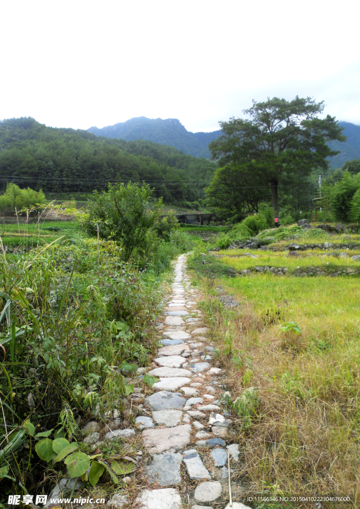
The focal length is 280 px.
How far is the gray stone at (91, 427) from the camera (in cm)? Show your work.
Edge pixels: (81, 430), (99, 425)
Physical size ≈ 13.1 cm
Size in the image = √((99 − 81)² + (430 − 425)²) = 19 px
Depth = focal length × physical size / size in the image = 280 × 13.1 / 19 = 193.1 cm
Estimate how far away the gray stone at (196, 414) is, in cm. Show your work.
Edge pixels: (187, 411), (205, 417)
Physical size ≈ 15.7 cm
Size in the image = √((205 − 187)² + (417 − 411)²) = 19 px
Depth = focal length × physical size / size in the image = 280 × 15.7 / 19 = 231.4 cm
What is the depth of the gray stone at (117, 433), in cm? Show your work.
Edge pixels: (105, 434), (135, 432)
Physical size ≈ 21.1 cm
Size in the image = √((135 − 105)² + (434 − 432)²) = 30 px
Depth = focal length × physical size / size in the image = 280 × 21.1 / 30 = 196.9 cm
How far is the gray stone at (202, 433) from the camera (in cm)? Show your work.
Edge pixels: (194, 436), (210, 434)
Physical size ≈ 11.4 cm
Size in the image = √((210 − 194)² + (436 − 434)²) = 16 px
Depth = focal length × physical size / size in the image = 280 × 11.4 / 16 = 199.5 cm
